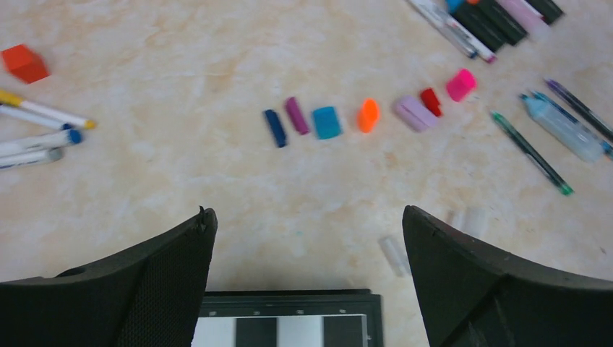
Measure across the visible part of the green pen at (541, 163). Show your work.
Physical size ~ 11.9 cm
Opposite edges: (492, 111), (570, 194)
Size in pixels = sqrt((570 - 492)**2 + (194 - 111)**2) = 114 px
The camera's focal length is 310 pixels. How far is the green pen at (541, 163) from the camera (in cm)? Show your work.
Distance from the camera = focal length * physical size / size in pixels = 310 * 11.9 / 114 = 32.4 cm
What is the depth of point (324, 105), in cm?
34.4
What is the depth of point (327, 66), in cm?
35.6
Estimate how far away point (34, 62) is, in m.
0.31
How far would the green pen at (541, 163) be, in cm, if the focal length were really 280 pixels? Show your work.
Distance from the camera = focal length * physical size / size in pixels = 280 * 11.9 / 114 = 29.2 cm
